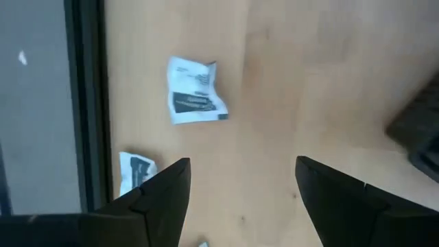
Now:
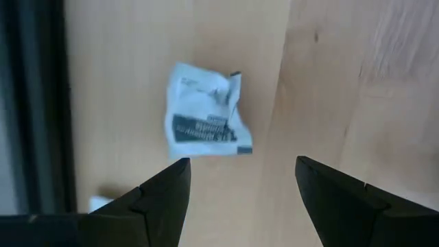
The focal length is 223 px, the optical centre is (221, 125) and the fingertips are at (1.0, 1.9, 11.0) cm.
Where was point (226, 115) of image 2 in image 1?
[207, 91]
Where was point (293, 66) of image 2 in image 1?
[253, 56]
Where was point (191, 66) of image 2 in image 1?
[182, 59]
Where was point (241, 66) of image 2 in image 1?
[215, 57]
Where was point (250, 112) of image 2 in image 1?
[224, 89]
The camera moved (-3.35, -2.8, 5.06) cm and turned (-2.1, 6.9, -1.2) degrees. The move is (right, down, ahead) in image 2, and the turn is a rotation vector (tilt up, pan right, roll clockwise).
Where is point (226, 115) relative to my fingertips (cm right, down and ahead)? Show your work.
In image 1: (207, 91)
Lens distortion: small
With the camera's turn undone = (207, 91) rotated by (2.1, -6.9, 1.2) degrees = (180, 81)
Parallax in x = 180 - 226 = -46 px
Pixels from centre = 180 - 221 = -41 px
Depth = (focal length · move right - pixels from centre · move ahead) / parallax = (223 · (-3.35) - (-41) · 5.06) / (-46) = (-747.05 - (-207.46)) / (-46) = -539.59 / (-46) = 11.7 cm
Right of the camera = (x - centre x) · depth / focal length = (226 - 221) · 11.7 / 223 = 0.3 cm
Down from the camera = (y - centre y) · depth / focal length = (115 - 125) · 11.7 / 223 = -0.5 cm
Offset = (right, down, depth) - fingertips = (0.3, -0.5, 11.7) - (1.0, 1.9, 11.0) = (-0.7, -2.4, 0.7) cm
Between the fingers? no
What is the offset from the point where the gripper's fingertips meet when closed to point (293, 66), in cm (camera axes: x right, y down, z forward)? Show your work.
In image 1: (253, 56)
Lens distortion: small
With the camera's turn undone = (253, 56) rotated by (2.1, -6.9, 1.2) degrees = (228, 48)
Parallax in x = 228 - 293 = -65 px
Pixels from centre = 228 - 221 = 7 px
Depth = (focal length · move right - pixels from centre · move ahead) / parallax = (223 · (-3.35) - 7 · 5.06) / (-65) = (-747.05 - 35.42) / (-65) = -782.47 / (-65) = 12.0 cm
Right of the camera = (x - centre x) · depth / focal length = (293 - 221) · 12.0 / 223 = 3.9 cm
Down from the camera = (y - centre y) · depth / focal length = (66 - 125) · 12.0 / 223 = -3.2 cm
Offset = (right, down, depth) - fingertips = (3.9, -3.2, 12.0) - (1.0, 1.9, 11.0) = (2.9, -5.1, 1.0) cm
Between the fingers? no
